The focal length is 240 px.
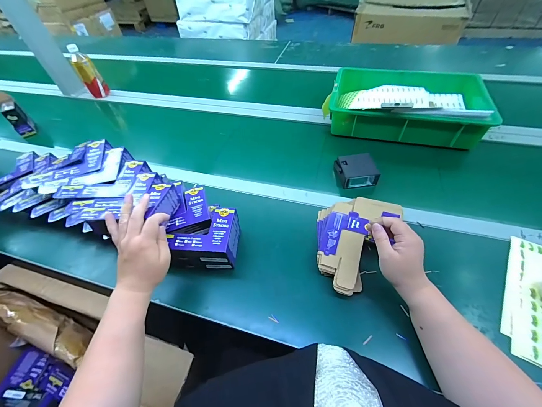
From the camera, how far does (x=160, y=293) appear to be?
1.640 ft

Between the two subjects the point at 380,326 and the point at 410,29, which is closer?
the point at 380,326

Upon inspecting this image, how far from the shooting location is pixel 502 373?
0.30 metres

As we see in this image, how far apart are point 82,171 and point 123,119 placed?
2.369 ft

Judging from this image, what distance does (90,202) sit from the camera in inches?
18.33

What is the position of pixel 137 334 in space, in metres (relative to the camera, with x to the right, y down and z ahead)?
(-0.199, 0.196, 0.364)

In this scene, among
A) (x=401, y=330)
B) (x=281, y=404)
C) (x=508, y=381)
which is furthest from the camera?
(x=401, y=330)

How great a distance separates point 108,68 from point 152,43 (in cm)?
89.6

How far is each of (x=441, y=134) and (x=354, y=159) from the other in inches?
9.74

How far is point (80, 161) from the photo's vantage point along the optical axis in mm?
520

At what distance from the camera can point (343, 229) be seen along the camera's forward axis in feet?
1.63

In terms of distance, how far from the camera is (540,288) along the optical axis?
1.361ft

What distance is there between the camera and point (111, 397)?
1.026 feet

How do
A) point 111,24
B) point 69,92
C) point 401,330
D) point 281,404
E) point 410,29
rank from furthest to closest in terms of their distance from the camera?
1. point 111,24
2. point 410,29
3. point 69,92
4. point 401,330
5. point 281,404

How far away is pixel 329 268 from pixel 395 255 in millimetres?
123

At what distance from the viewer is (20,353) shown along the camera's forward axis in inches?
25.61

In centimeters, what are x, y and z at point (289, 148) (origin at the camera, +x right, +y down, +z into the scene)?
(8.4, -24.8, 110.6)

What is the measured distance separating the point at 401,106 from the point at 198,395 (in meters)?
0.68

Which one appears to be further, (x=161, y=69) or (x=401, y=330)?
(x=161, y=69)

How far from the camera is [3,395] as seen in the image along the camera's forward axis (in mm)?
593

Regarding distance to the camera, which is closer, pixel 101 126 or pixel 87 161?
pixel 87 161

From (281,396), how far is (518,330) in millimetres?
401

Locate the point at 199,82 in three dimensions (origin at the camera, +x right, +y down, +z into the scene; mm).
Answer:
(-723, -1227, 2463)
